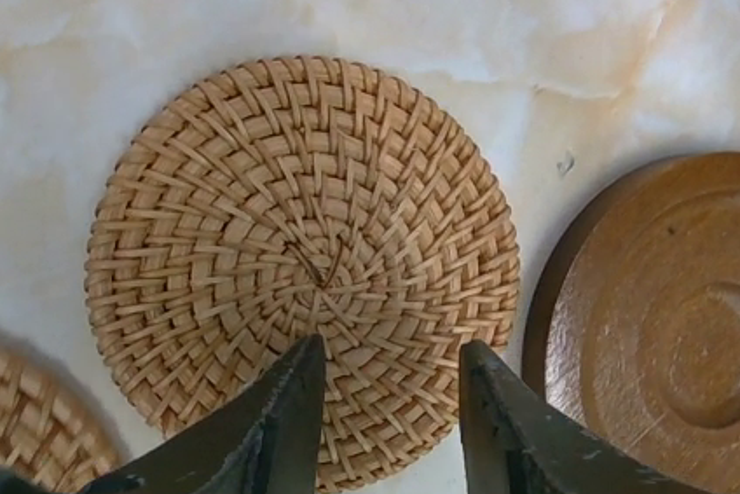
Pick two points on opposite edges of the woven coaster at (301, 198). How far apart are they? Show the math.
Real size ≈ 9.6 cm
Opposite edges: (106, 190), (505, 340)
Size in the image = sqrt((505 - 106)^2 + (340 - 190)^2) = 426 px
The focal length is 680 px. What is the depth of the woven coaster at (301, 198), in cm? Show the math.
Distance from the camera = focal length * real size / size in the image = 680 * 9.6 / 426 = 15.3 cm
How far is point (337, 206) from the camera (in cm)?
15.1
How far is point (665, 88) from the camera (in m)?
0.178
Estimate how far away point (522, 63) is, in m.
0.166
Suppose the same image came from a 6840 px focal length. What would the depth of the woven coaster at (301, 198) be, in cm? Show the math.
Distance from the camera = focal length * real size / size in the image = 6840 * 9.6 / 426 = 154.1 cm
